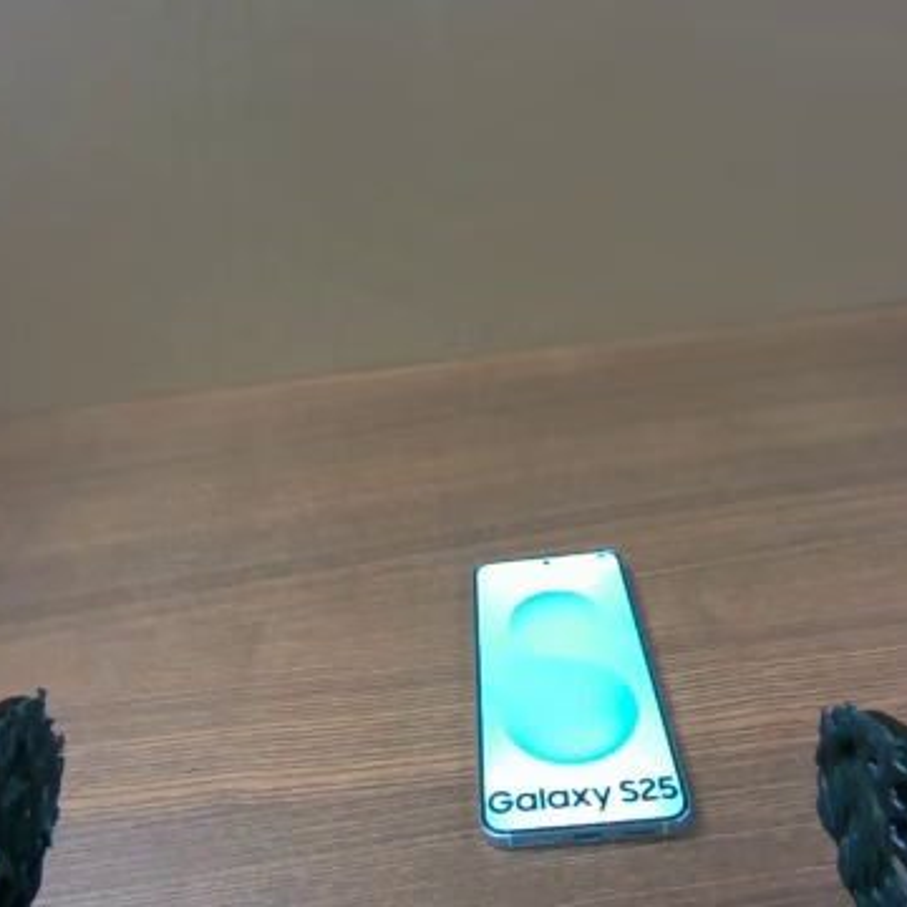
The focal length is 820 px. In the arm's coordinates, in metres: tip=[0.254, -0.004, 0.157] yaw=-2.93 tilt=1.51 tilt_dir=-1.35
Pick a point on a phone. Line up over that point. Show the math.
Phone: at (580, 767)
Going straight down, the gripper lands: below the picture
Gap right in the picture: about 0.026 m
Gap up in the picture: about 0.129 m
Picture right, in the arm's axes = (cos(yaw), sin(yaw)) = (cos(-2.93), sin(-2.93)) = (-0.978, -0.210)
Picture up, in the arm's axes = (-sin(yaw), cos(yaw)) = (0.210, -0.978)
Move = gap right * picture right + gap up * picture up = 0.026 * (-0.978, -0.210) + 0.129 * (0.210, -0.978) = (0.002, -0.132) m
New position = tip + move = (0.254, -0.004) + (0.002, -0.132) = (0.256, -0.136) m
Length of the move = sqrt(0.002^2 + (-0.132)^2) = 0.132 m
Lined up to begin with (within 0.02 m)? 0.132 >= 0.02, so no
